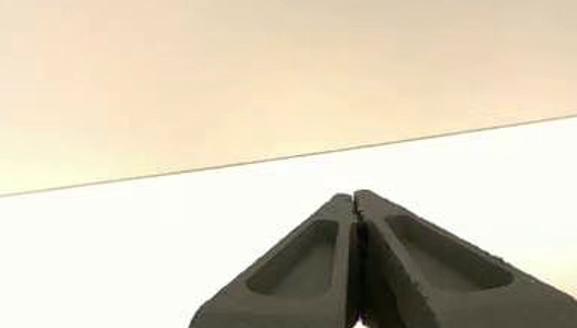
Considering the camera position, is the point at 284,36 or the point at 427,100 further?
the point at 427,100

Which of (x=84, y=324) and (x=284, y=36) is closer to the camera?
(x=84, y=324)

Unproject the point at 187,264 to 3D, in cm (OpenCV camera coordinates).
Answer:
(-8.7, 8.6, 57.9)

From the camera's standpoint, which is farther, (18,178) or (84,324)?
(18,178)

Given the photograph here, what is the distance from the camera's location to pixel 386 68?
0.641 metres

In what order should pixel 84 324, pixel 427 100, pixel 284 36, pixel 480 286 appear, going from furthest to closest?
pixel 427 100, pixel 284 36, pixel 84 324, pixel 480 286

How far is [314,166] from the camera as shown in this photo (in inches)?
26.33

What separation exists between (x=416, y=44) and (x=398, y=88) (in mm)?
51

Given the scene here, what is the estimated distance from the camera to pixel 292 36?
1.974ft

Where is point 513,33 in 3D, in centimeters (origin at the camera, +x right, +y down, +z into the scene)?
(22.6, -13.1, 63.8)

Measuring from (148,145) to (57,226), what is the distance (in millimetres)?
112

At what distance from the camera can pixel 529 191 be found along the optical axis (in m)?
0.619

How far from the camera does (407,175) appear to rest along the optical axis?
64.9cm

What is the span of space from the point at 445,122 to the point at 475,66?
0.071 m

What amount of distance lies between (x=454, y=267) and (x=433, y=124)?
61.3 centimetres

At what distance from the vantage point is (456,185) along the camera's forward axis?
63.2 centimetres

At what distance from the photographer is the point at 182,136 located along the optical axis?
25.67 inches

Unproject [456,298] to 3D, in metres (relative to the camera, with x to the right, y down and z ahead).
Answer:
(0.022, 0.018, 0.088)

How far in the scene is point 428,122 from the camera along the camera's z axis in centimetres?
69.1

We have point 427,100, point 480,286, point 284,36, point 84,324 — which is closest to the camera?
point 480,286

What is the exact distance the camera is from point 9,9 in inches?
21.49

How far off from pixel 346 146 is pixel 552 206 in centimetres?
21.3

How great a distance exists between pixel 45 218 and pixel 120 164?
0.283ft
